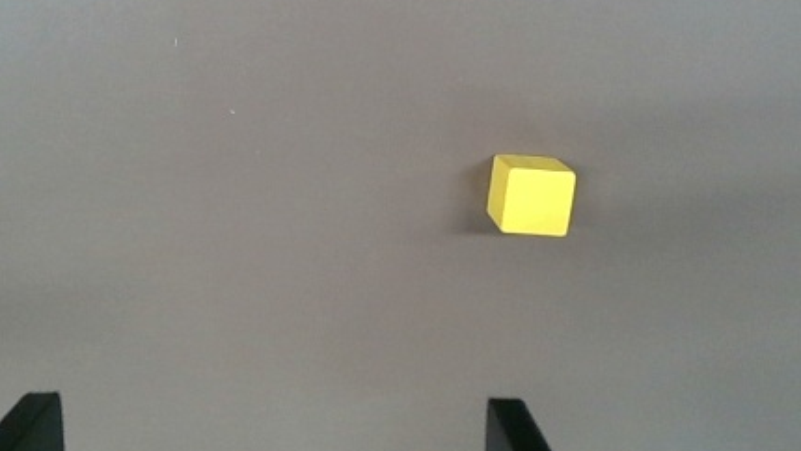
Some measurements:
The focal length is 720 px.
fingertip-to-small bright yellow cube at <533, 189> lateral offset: Right: 158 mm
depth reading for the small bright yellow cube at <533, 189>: 506 mm
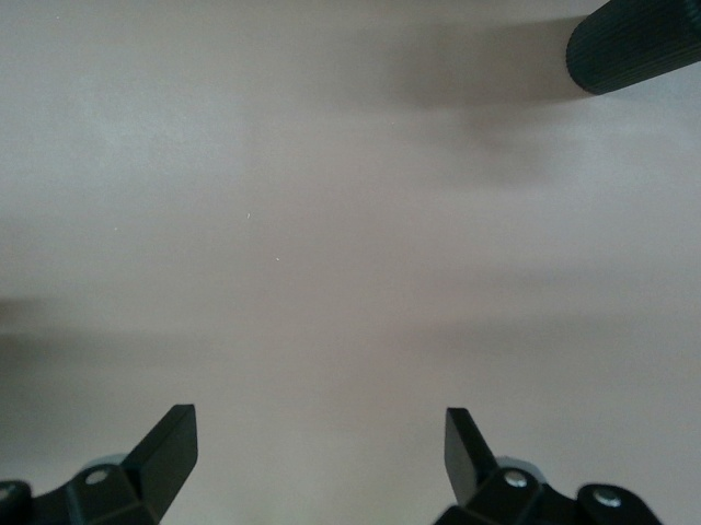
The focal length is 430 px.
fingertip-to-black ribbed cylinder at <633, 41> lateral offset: Right: 272 mm
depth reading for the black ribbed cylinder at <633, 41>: 388 mm
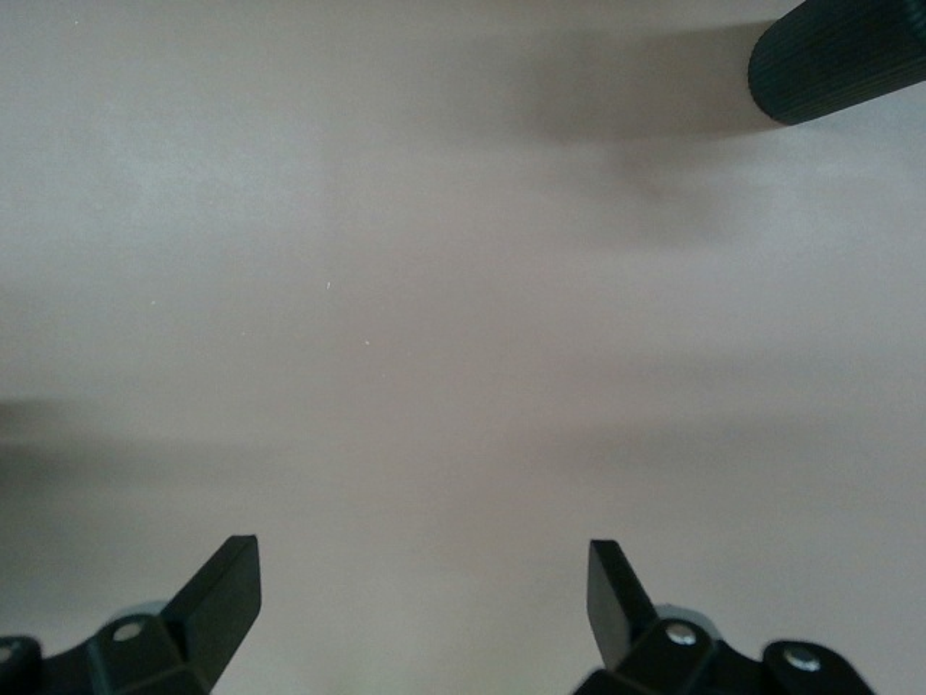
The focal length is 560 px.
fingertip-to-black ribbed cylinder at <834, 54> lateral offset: Right: 272 mm
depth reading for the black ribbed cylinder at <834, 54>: 391 mm
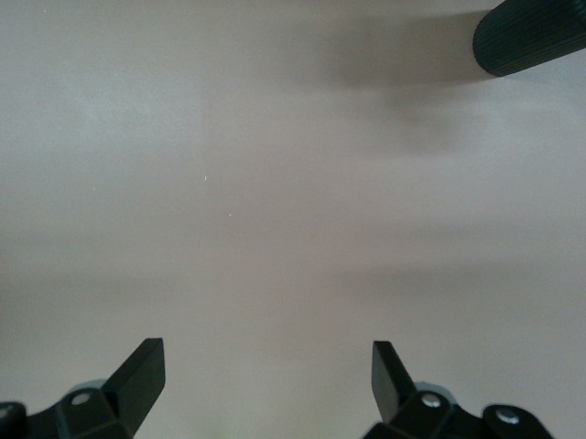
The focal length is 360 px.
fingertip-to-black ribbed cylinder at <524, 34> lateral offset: Right: 272 mm
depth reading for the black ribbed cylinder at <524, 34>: 396 mm
